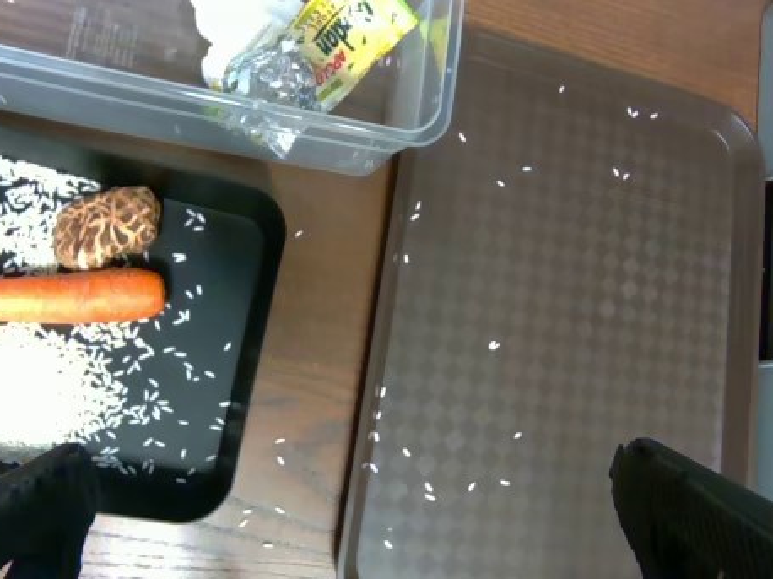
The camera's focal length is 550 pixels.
The left/right gap between the gripper fingers and the crumpled white-silver wrapper at 242,48 measures 68 millimeters left.
Measured against the claw, the black tray at 242,336 lies left.
In the left-right direction, the orange carrot at 34,296 is displaced from the claw by 174 millimeters left.
Viewed through the wrist-mounted camera, the small yellow-green packet at 353,19 is displaced vertically from the gripper's boresight by 66 millimeters up.
The separation between the fingertips and the brown mushroom cap at 103,225 measures 258 millimeters.
